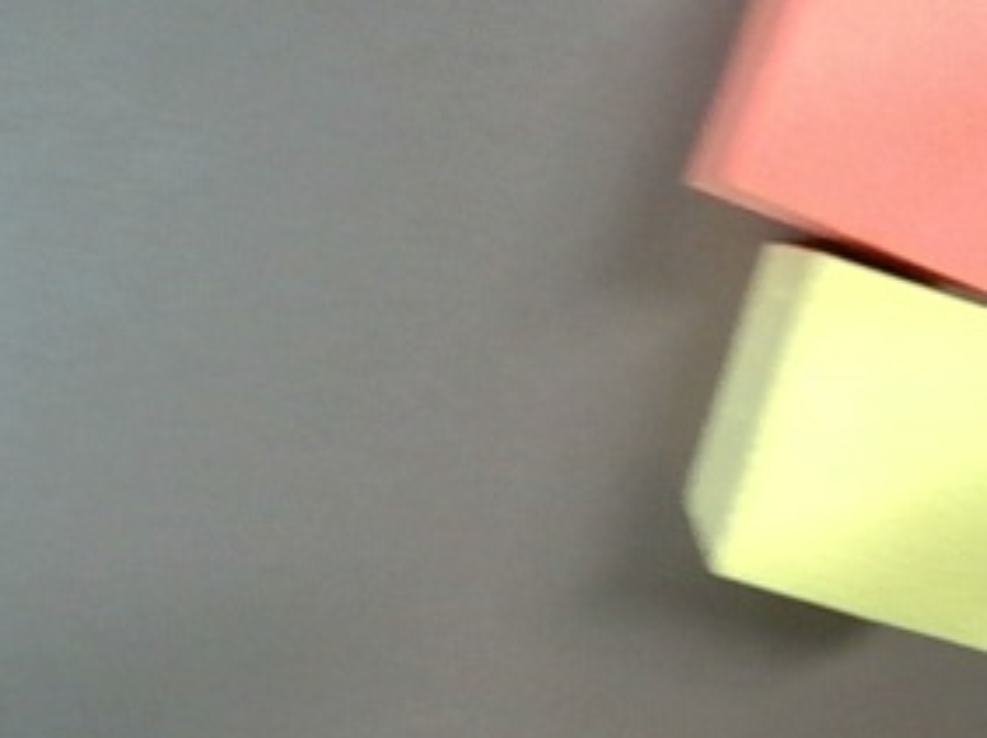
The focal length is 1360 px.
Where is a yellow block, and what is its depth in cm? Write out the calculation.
Position in the image: (904, 445)
Endpoints: (850, 613), (954, 294)
Apparent span = √((954 - 850)² + (613 - 294)²) = 336 px
Actual span ≈ 6.0 cm
Depth = focal length · actual span / apparent span = 1360 · 6.0 / 336 = 24.3 cm
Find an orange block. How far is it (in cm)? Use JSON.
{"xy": [950, 50], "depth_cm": 22.5}
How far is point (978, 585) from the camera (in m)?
0.250
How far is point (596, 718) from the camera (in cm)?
31.9
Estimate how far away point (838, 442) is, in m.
0.241
